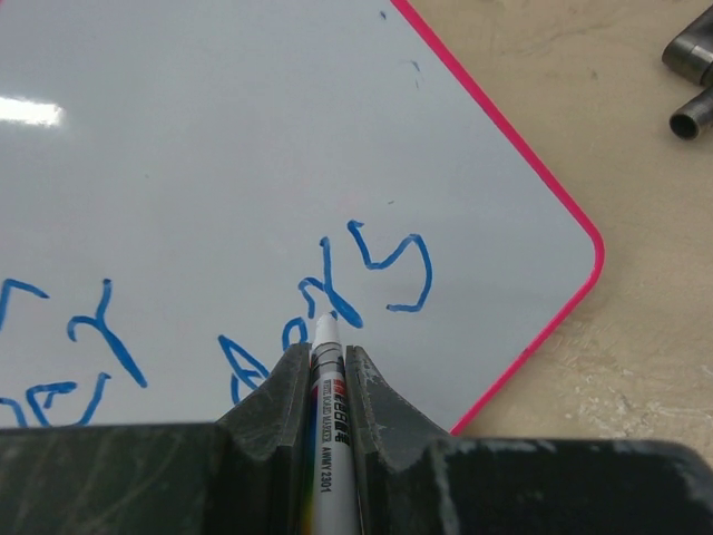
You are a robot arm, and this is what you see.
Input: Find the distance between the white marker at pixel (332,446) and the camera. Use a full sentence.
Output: Relative to the camera, the white marker at pixel (332,446) sits at a depth of 0.093 metres.
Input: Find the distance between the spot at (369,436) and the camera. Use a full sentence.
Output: Relative to the camera, the spot at (369,436) sits at a depth of 0.078 metres.
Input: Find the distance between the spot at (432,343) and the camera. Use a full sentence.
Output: Relative to the camera, the spot at (432,343) sits at a depth of 0.268 metres.
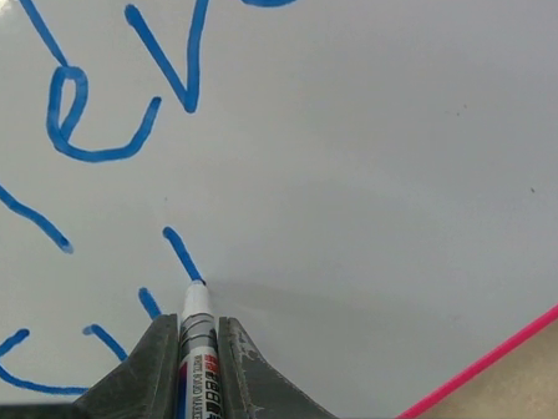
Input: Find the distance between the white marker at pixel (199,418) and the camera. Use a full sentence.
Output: Relative to the camera, the white marker at pixel (199,418) sits at a depth of 0.092 metres.
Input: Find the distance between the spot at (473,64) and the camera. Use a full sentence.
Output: Relative to the camera, the spot at (473,64) sits at a depth of 0.191 metres.
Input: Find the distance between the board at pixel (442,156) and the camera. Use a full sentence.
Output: Relative to the camera, the board at pixel (442,156) sits at a depth of 0.198 metres.
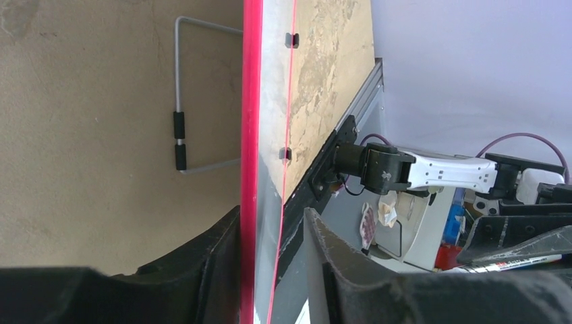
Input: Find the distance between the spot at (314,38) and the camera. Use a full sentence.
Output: Relative to the camera, the spot at (314,38) sits at a depth of 0.464 metres.
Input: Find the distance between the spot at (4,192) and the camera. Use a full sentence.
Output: Relative to the camera, the spot at (4,192) sits at a depth of 0.191 metres.
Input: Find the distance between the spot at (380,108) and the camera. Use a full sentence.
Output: Relative to the camera, the spot at (380,108) sits at a depth of 0.799 metres.
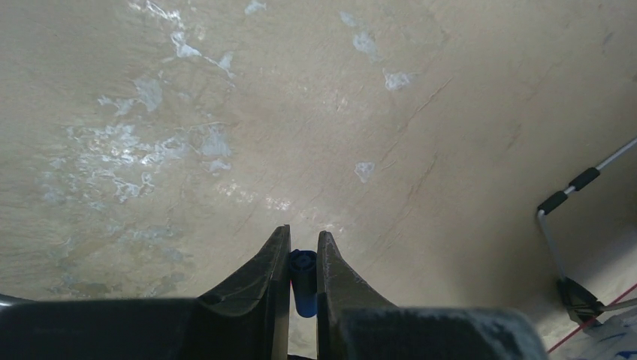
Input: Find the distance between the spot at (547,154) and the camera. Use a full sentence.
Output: Relative to the camera, the spot at (547,154) sits at a depth of 0.290 metres.
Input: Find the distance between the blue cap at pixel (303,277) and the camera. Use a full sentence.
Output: Relative to the camera, the blue cap at pixel (303,277) sits at a depth of 0.115 metres.
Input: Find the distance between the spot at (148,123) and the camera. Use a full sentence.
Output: Relative to the camera, the spot at (148,123) sits at a depth of 0.198 metres.
